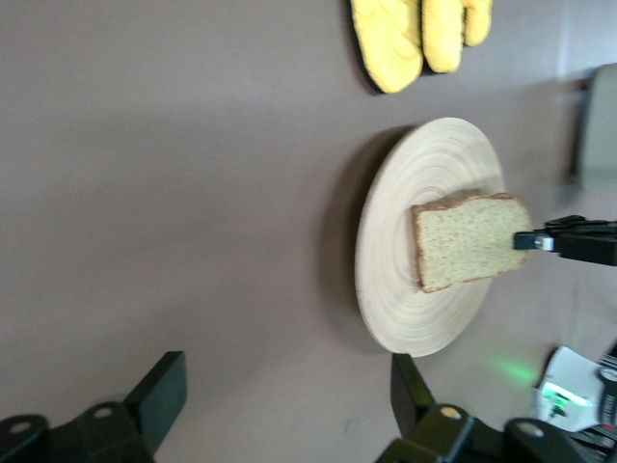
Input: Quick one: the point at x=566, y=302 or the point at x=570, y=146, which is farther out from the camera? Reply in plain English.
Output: the point at x=566, y=302
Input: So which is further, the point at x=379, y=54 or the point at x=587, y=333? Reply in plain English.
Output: The point at x=587, y=333, I'd say.
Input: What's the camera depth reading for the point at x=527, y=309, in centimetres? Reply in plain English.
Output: The point at x=527, y=309 sits about 78.9 cm away.
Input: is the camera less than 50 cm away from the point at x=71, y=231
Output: Yes
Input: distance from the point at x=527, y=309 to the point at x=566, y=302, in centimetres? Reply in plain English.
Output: I'd say 23.9 cm.
